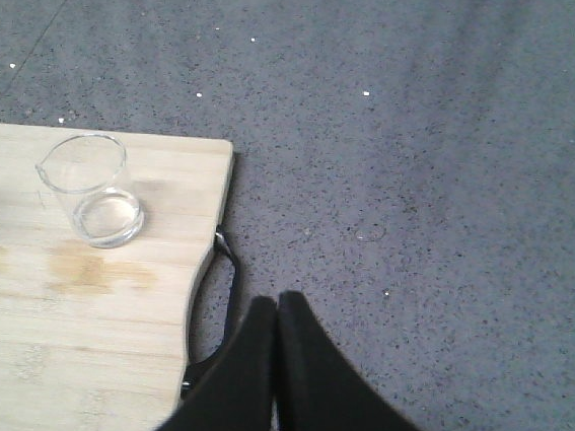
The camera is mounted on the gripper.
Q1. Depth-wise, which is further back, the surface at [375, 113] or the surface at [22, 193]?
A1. The surface at [375, 113]

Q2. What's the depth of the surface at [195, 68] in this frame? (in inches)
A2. ~18.7 inches

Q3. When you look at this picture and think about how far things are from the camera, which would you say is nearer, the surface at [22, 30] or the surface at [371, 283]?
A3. The surface at [371, 283]

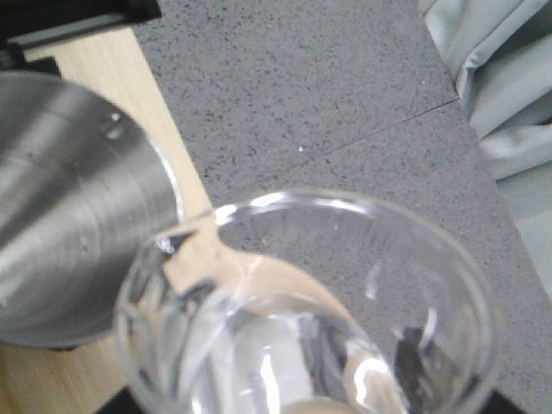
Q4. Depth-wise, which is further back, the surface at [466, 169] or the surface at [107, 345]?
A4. The surface at [466, 169]

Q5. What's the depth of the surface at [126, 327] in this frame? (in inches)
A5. ~3.1 inches

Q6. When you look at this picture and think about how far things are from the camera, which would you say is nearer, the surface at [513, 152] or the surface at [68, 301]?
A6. The surface at [68, 301]

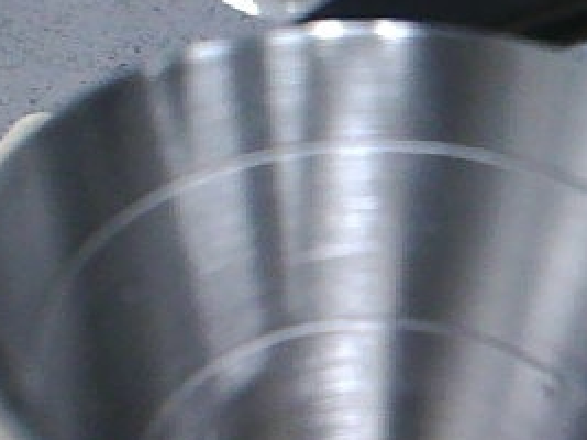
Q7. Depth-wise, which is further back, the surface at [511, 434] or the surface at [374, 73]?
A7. The surface at [511, 434]

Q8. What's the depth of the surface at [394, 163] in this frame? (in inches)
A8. ~4.4 inches

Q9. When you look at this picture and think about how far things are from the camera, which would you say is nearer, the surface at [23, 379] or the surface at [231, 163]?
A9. The surface at [23, 379]

